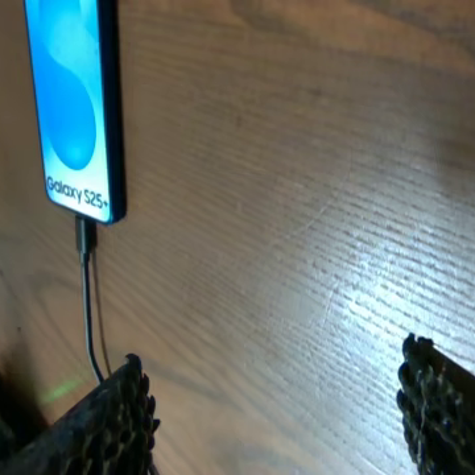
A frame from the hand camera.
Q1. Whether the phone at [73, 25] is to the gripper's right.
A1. No.

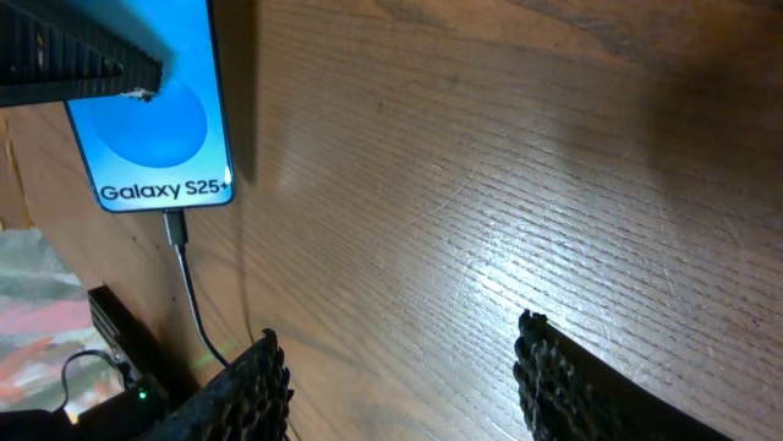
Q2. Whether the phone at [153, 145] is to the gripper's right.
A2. No.

